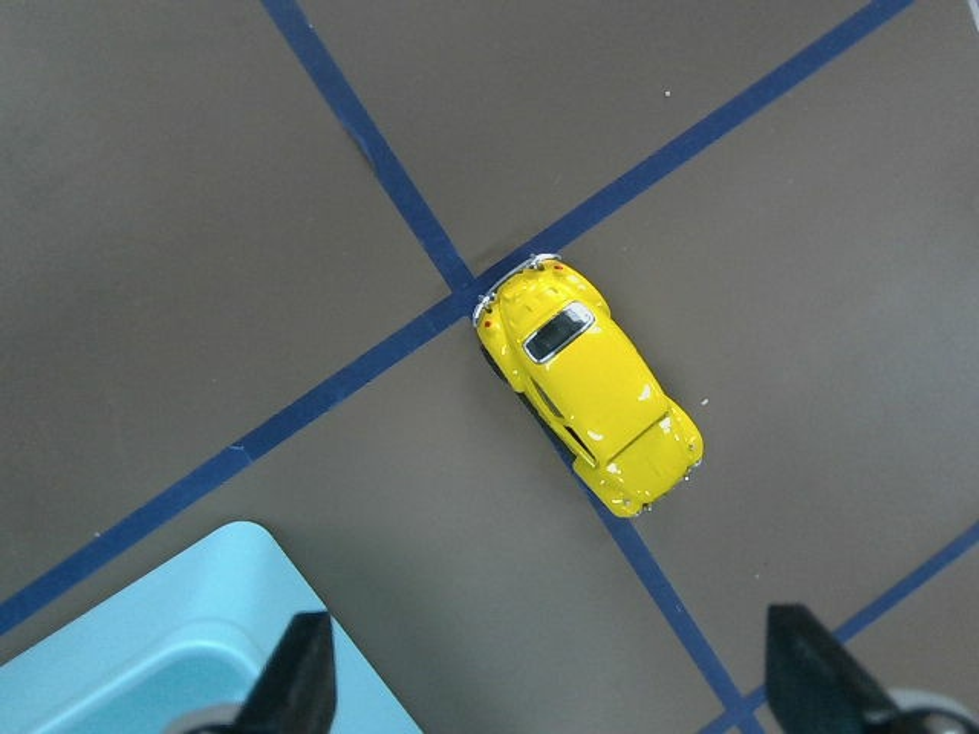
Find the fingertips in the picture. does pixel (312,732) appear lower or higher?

lower

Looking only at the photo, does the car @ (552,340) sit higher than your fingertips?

yes

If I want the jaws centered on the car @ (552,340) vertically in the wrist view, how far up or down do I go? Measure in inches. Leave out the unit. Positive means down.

-2.3

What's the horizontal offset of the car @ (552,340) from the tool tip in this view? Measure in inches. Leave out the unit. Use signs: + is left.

-0.3

